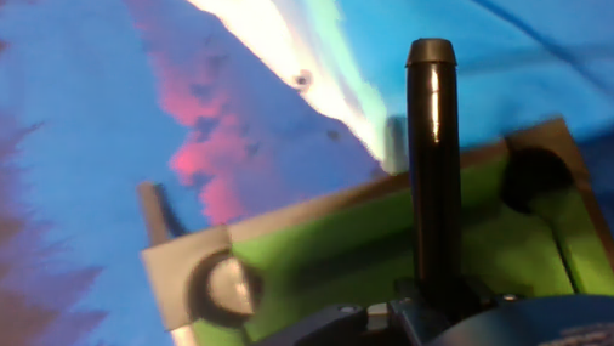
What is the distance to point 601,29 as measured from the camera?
0.406 meters

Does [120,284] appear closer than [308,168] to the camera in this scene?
Yes

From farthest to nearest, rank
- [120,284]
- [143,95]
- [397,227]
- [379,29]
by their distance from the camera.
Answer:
[379,29]
[143,95]
[120,284]
[397,227]

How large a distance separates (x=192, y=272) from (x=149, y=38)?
6.59 inches

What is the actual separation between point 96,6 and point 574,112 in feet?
1.091

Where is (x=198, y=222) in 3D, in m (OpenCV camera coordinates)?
(-0.065, 0.030, 0.334)

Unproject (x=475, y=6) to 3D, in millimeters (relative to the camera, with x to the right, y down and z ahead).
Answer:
(123, -122, 394)

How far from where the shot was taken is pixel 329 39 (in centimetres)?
37.1

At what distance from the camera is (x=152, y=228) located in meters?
0.293

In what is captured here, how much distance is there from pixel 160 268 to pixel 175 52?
15.4 centimetres

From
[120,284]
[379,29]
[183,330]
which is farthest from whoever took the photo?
[379,29]

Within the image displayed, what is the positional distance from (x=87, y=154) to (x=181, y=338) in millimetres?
136

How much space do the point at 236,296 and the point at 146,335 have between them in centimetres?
5.8

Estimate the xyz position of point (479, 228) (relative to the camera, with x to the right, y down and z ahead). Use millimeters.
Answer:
(95, 31, 295)

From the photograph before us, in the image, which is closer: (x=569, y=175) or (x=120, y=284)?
(x=569, y=175)

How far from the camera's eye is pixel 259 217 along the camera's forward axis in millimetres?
268

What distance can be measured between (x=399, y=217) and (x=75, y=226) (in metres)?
0.185

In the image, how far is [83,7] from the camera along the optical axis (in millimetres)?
351

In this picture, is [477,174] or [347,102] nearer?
[477,174]

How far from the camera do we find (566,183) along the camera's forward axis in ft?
0.975

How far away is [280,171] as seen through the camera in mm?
347

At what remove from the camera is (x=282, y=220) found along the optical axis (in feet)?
0.879

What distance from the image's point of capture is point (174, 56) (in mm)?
353
